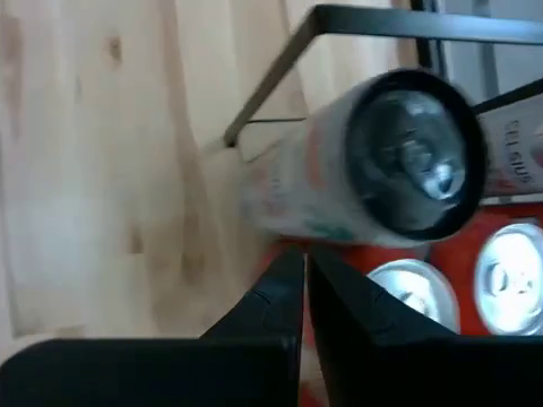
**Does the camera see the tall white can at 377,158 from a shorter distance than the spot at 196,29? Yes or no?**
yes

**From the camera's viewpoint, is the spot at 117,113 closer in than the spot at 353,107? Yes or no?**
no

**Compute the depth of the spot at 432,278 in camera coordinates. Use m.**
0.150

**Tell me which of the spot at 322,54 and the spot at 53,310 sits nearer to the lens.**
spot at 53,310

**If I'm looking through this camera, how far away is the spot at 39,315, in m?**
0.251

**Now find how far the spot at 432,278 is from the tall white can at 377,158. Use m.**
0.070

